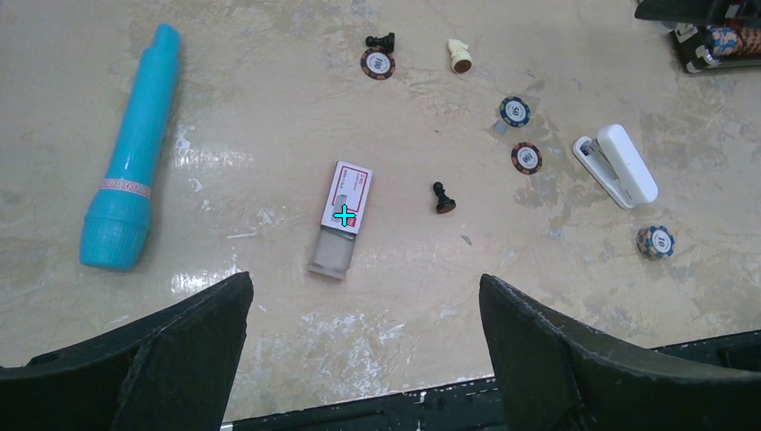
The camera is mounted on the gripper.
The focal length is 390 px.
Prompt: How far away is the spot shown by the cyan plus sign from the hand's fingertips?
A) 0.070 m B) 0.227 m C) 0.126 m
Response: B) 0.227 m

